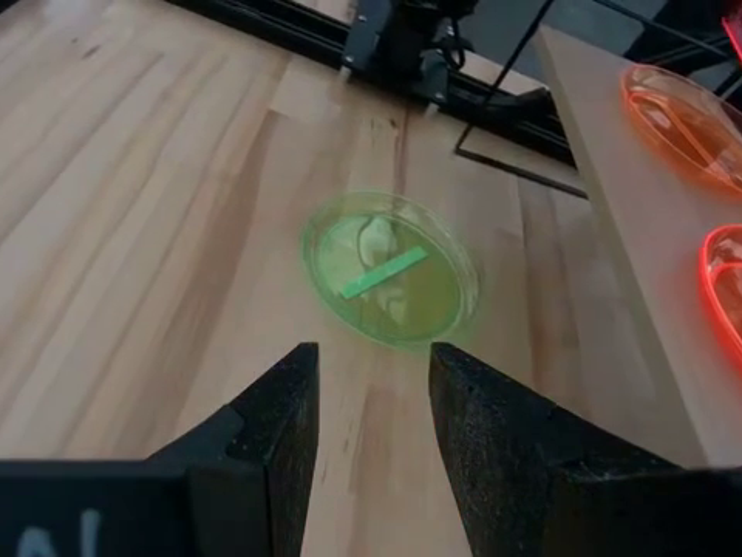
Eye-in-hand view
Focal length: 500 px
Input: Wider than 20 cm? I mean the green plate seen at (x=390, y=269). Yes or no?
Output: no
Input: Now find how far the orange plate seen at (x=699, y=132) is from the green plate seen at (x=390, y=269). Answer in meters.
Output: approximately 0.274 m
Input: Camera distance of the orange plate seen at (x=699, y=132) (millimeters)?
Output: approximately 401 mm
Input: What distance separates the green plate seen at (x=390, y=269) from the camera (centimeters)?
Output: approximately 41.7 cm
